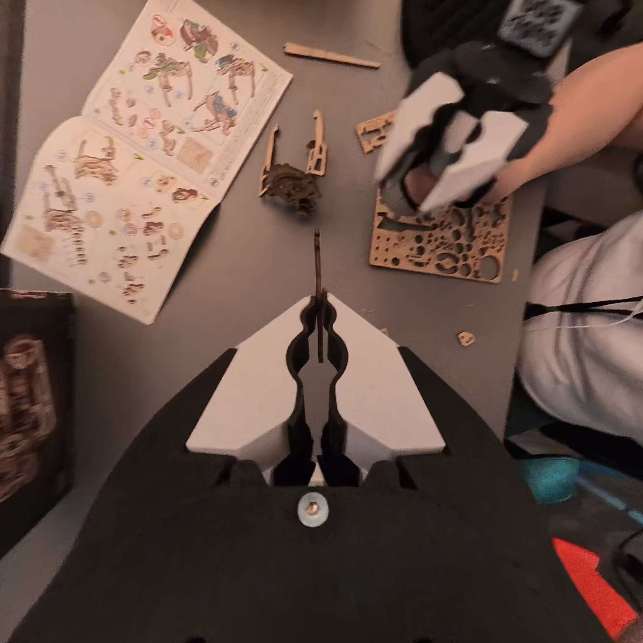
Question: I'd like the distance from the camera to the surface at (36, 481). Use mm.
Answer: 228 millimetres.

Question: Could you figure out which of the surface at (600, 582) and the surface at (306, 179) is farther away?
Answer: The surface at (600, 582).

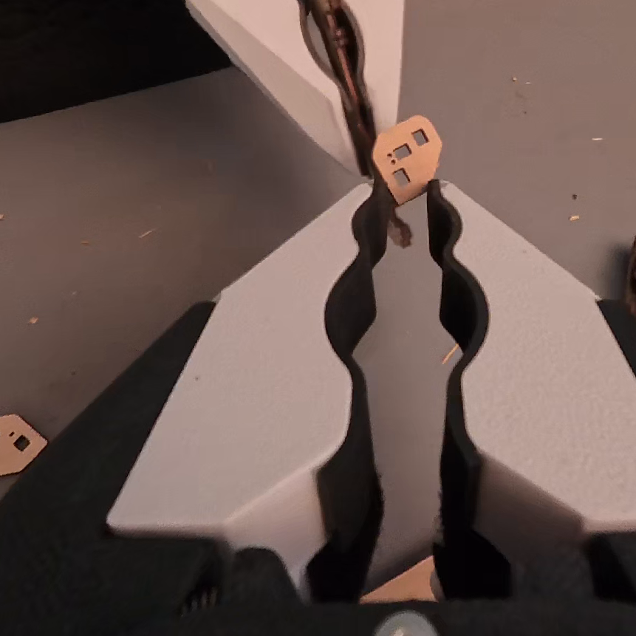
Question: I'd like the distance from the camera to the surface at (454, 586). Use mm.
Answer: 164 millimetres.

Question: Could you figure out which of the surface at (363, 80) and the surface at (526, 71) is farther away?
Answer: The surface at (526, 71).

